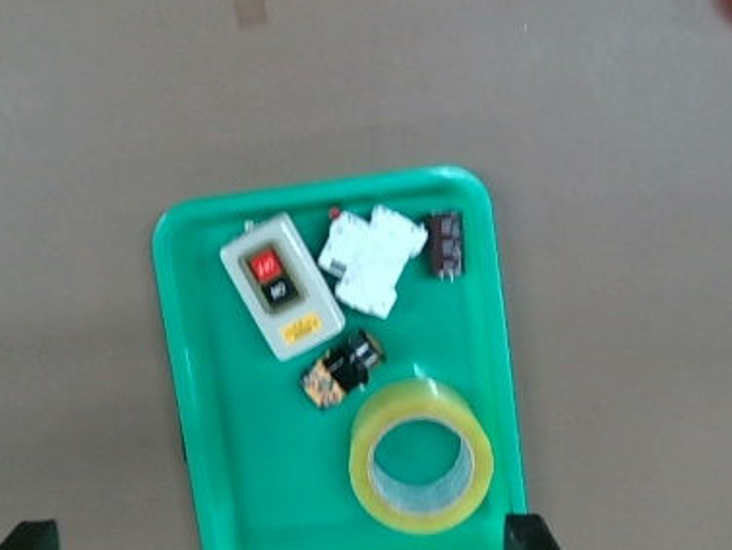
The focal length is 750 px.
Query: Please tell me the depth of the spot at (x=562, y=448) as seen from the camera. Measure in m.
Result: Estimated at 0.641 metres.
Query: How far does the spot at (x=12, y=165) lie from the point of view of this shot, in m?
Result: Its depth is about 0.585 metres.
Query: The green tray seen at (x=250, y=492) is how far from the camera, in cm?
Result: Looks like 63.3 centimetres.
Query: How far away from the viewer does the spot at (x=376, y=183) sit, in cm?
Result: Around 58.3 centimetres.
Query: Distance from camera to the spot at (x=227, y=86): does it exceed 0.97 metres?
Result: No
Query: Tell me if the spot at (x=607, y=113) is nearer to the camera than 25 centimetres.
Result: No
